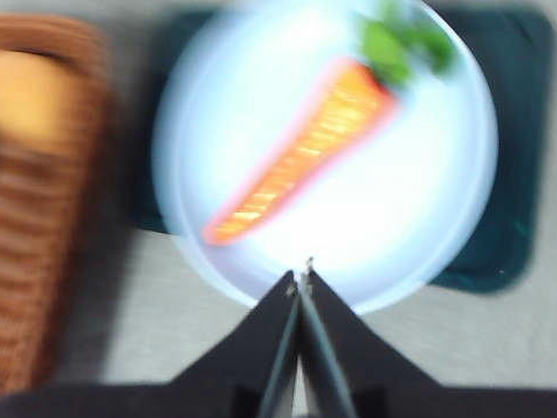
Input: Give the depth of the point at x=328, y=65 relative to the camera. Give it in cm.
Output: 31.6 cm.
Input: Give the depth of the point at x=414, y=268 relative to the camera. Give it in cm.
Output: 27.1 cm.
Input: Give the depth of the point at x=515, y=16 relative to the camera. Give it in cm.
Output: 28.4 cm.
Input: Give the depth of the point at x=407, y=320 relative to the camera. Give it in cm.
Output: 29.5 cm.
